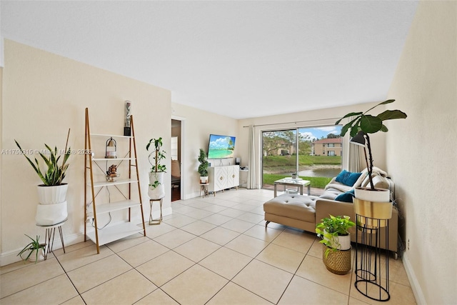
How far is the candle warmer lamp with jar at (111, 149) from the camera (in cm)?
268.9
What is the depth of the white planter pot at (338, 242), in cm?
184.2
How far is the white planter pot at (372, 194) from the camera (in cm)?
156.4
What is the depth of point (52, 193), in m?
2.018
